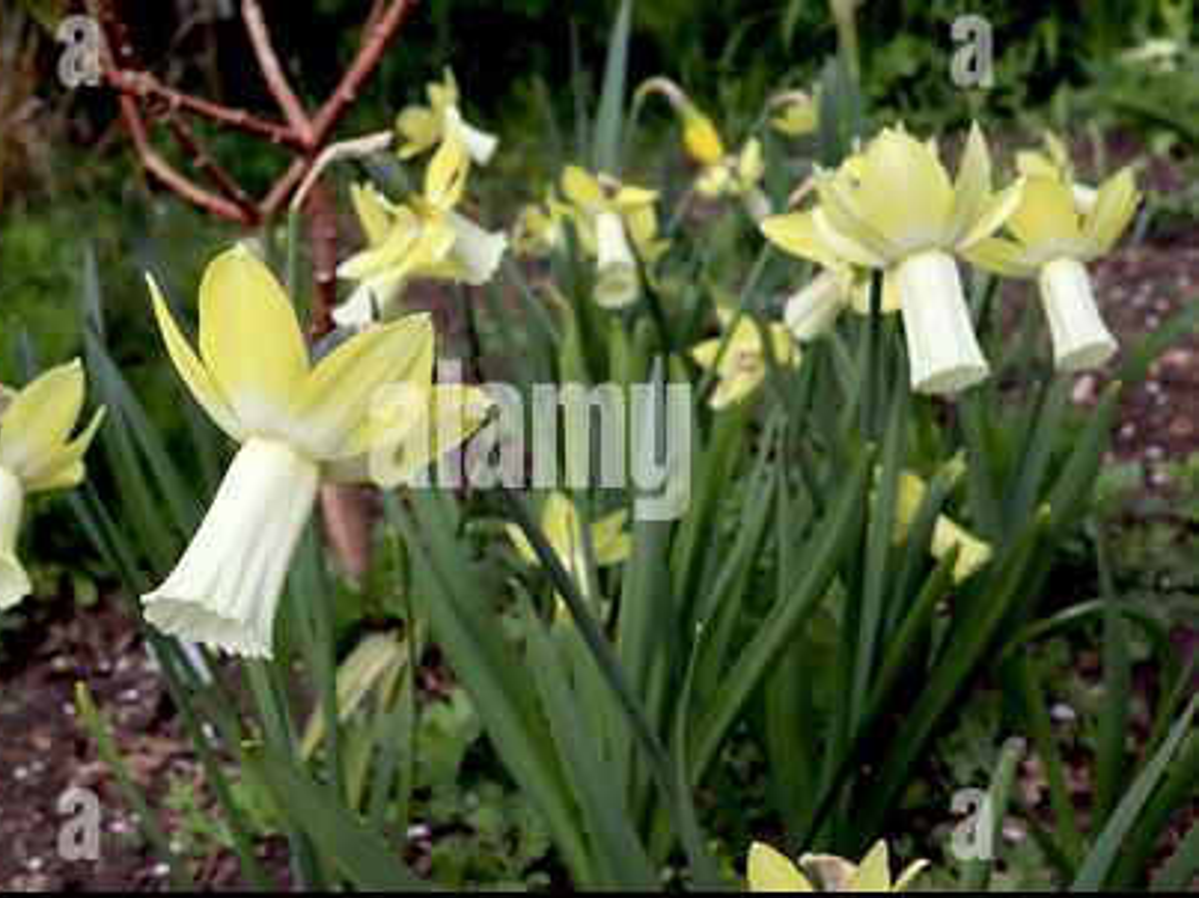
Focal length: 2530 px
Operator: I'm curious how wide the yellow petal at [251, 340] is.
Robot: 0.015 m.
Operator: Estimate the physical length of the yellow petal at [251, 340] from the picture.
Robot: 0.028 m.
